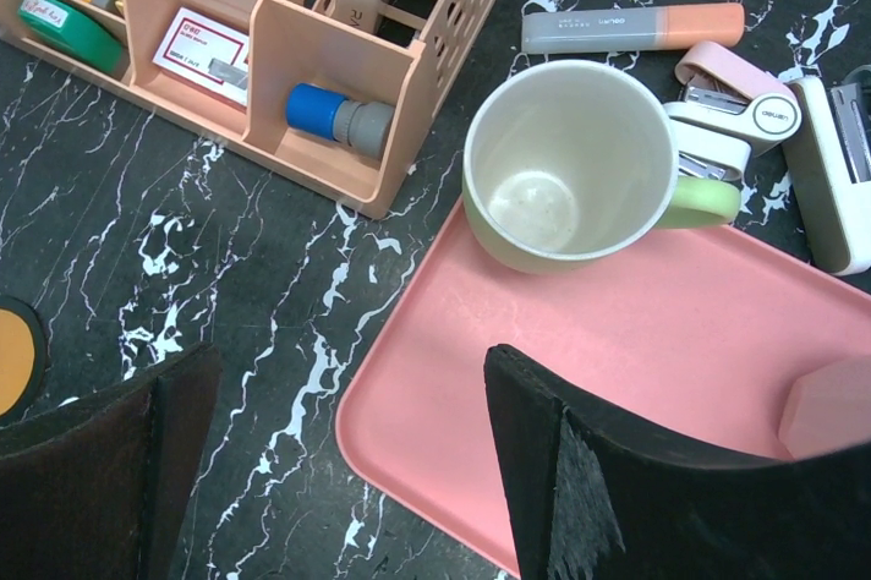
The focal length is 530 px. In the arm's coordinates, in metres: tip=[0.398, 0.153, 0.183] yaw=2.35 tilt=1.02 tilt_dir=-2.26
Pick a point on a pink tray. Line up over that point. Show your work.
Pink tray: pixel (686, 326)
Going straight down, the gripper lands at: (405, 358)
Offset right in the image ≈ 0.155 m
Offset up in the image ≈ 0.017 m
Image right, in the arm's axes = (cos(yaw), sin(yaw)) = (cos(2.35), sin(2.35)) = (-0.703, 0.711)
Image up, in the arm's axes = (-sin(yaw), cos(yaw)) = (-0.711, -0.703)
Move = offset right * image right + offset up * image up = 0.155 * (-0.703, 0.711) + 0.017 * (-0.711, -0.703) = (-0.121, 0.098) m
Goal = tip + move = (0.398, 0.153) + (-0.121, 0.098) = (0.277, 0.251) m
Distance to move = sqrt((-0.121)^2 + 0.098^2) = 0.156 m
Lined up already (within 0.02 m)? 0.156 >= 0.02, so no
